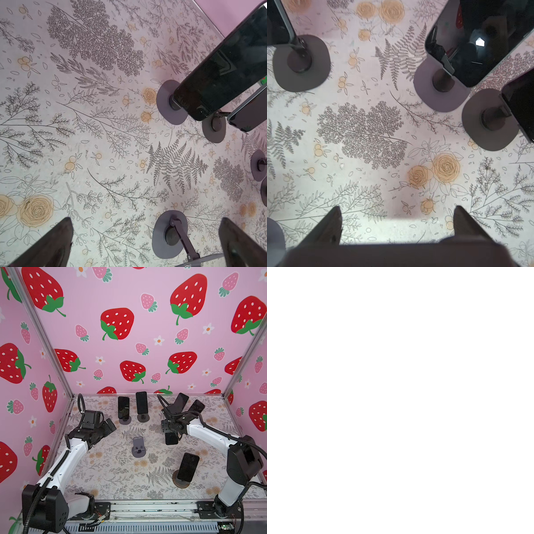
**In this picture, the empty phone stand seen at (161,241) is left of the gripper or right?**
right

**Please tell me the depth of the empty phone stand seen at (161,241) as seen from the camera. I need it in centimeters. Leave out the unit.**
28.2

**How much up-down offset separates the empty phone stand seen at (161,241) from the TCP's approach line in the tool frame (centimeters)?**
down 19.7

